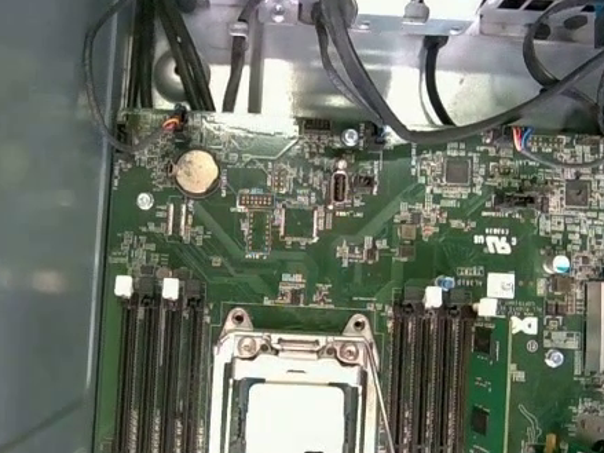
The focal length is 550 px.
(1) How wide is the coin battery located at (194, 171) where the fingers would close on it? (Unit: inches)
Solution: 0.8in
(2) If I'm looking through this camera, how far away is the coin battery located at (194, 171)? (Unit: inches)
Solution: 9.9in
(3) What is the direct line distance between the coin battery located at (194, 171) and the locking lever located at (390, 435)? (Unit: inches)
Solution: 5.8in
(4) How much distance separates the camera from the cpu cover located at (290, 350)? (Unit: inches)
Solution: 9.7in
